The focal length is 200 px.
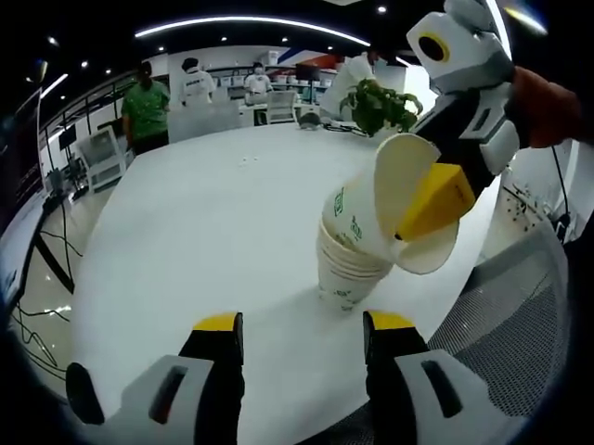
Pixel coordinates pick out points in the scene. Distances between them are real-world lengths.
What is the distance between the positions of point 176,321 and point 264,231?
7.64 inches

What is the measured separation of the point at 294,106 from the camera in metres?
2.743

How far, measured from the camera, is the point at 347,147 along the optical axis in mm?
730

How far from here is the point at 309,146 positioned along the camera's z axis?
0.710 m

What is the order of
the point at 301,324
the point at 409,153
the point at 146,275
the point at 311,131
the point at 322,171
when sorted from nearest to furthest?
the point at 409,153 < the point at 301,324 < the point at 146,275 < the point at 322,171 < the point at 311,131

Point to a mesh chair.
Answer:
[521, 315]

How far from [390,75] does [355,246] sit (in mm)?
6516

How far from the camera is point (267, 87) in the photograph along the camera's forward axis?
3.234 meters

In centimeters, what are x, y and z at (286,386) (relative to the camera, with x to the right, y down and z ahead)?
(-1.5, 15.7, 13.8)

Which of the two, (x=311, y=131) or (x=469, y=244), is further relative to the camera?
(x=311, y=131)

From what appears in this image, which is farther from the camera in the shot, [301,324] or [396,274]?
[396,274]

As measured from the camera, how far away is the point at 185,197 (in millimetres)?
393

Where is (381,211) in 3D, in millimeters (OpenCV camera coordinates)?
(38, -5, 88)

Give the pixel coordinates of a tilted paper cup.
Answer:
(358,219)

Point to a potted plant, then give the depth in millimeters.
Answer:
[384,104], 628 millimeters

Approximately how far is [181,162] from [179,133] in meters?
0.416

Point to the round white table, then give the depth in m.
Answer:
[204,242], 0.287 m

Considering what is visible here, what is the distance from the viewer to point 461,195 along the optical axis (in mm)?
70

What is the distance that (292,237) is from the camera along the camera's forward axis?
1.005 feet

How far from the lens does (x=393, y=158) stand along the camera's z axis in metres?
0.086

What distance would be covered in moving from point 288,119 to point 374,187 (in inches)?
122.76
